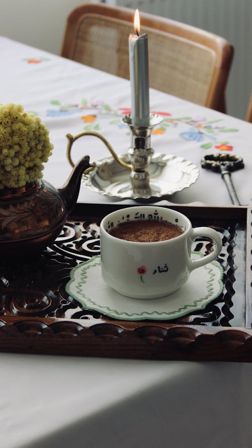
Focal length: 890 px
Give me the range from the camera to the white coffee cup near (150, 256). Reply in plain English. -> Estimated at 75.9 centimetres.
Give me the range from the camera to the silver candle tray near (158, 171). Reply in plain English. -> Estimated at 105.5 centimetres.
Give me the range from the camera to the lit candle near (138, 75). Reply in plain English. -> Estimated at 95.8 centimetres.
